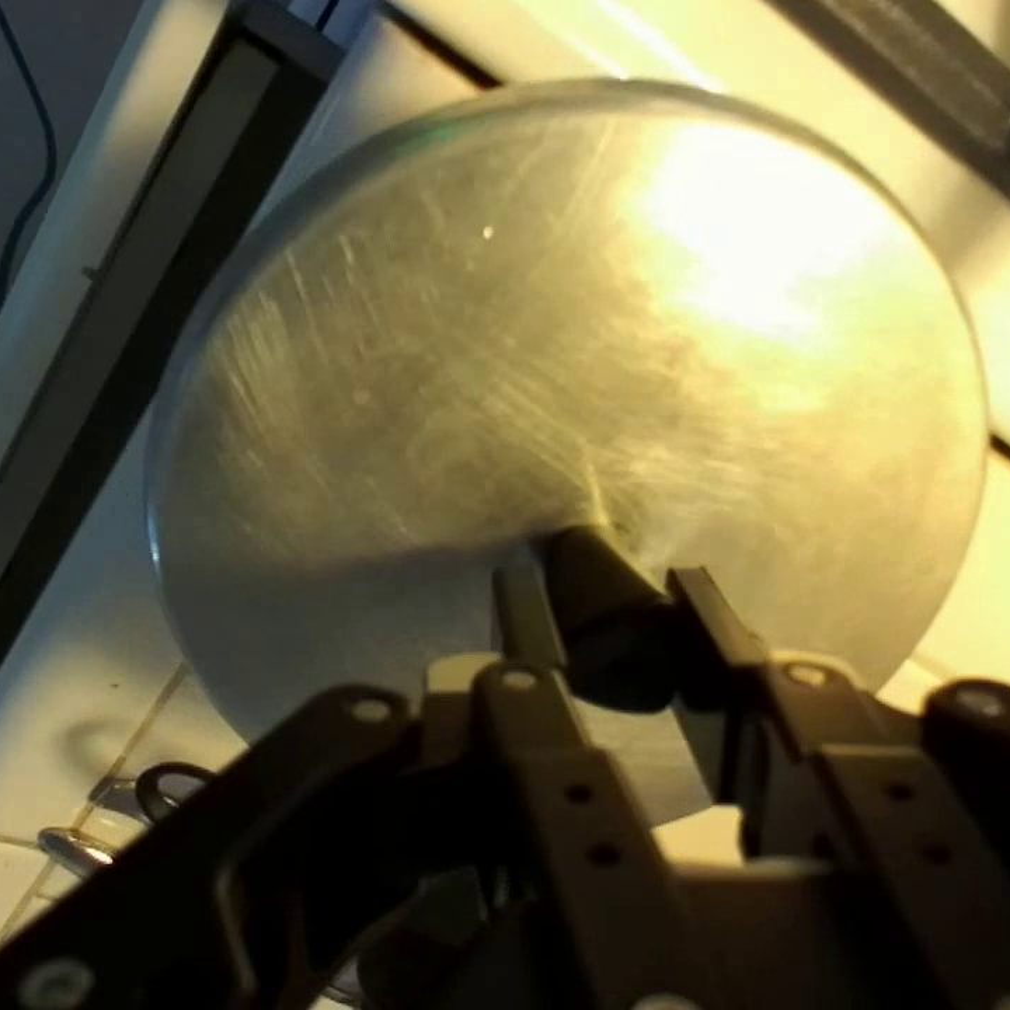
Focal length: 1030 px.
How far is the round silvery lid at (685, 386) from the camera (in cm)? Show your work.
Real size ≈ 14.0 cm
Opposite edges: (153, 429), (980, 363)
Apparent size = sqrt((980 - 153)^2 + (429 - 363)^2) = 830 px
Distance = focal length * real size / apparent size = 1030 * 14.0 / 830 = 17.4 cm
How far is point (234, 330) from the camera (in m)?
0.16
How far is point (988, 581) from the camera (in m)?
0.29
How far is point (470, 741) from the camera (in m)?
0.12
